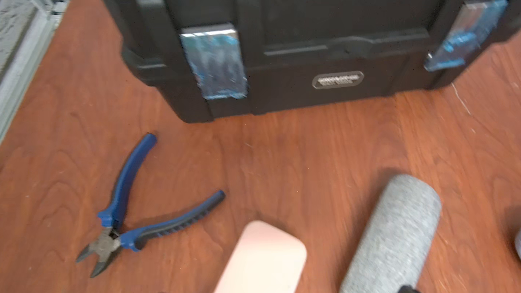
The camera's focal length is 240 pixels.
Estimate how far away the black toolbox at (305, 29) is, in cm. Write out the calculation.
Real span ≈ 39.1 cm
Edge pixels: (119, 29), (519, 29)
Span in the image = 519 − 119 = 400 px
Distance from the camera = focal length × real span ÷ span in the image = 240 × 39.1 ÷ 400 = 23.5 cm
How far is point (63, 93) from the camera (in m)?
0.340
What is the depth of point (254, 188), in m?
0.295
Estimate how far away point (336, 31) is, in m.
0.228
